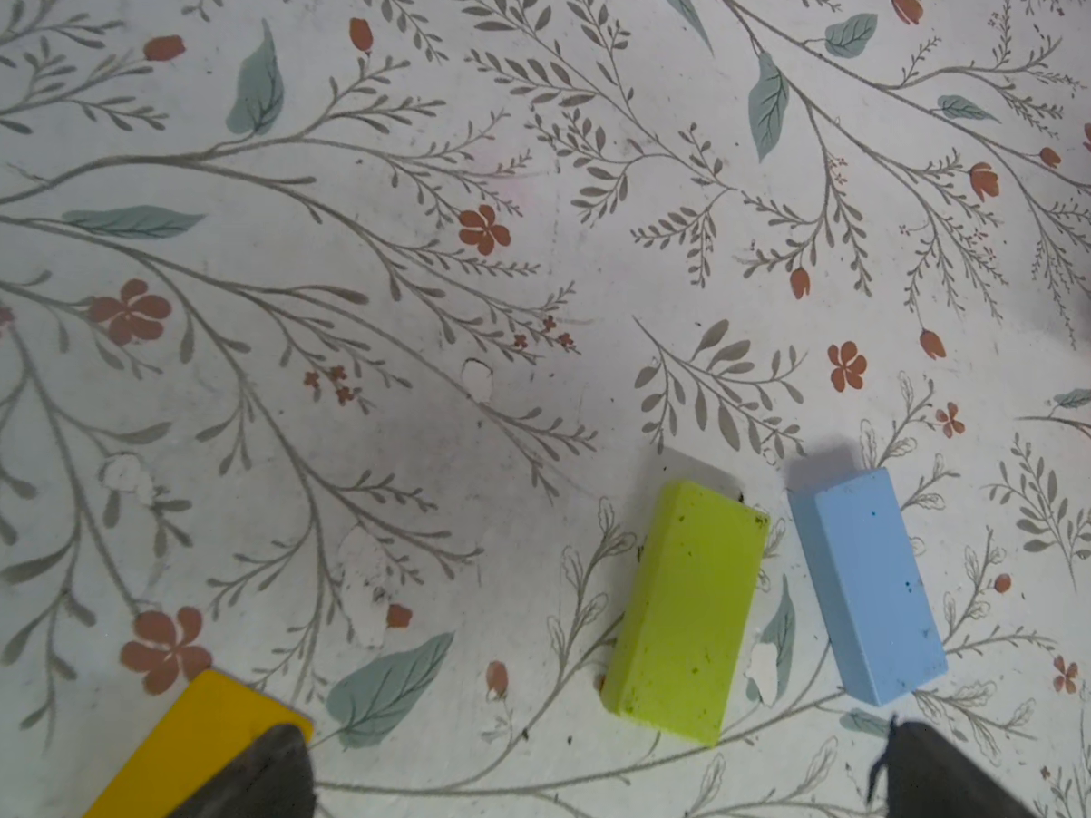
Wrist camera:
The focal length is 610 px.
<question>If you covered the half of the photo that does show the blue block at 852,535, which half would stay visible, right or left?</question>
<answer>left</answer>
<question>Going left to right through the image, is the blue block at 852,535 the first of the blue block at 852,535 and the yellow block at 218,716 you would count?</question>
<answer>no</answer>
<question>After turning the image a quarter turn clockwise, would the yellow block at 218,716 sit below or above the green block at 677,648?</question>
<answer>above</answer>
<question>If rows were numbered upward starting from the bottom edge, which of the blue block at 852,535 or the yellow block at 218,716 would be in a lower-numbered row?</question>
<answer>the yellow block</answer>
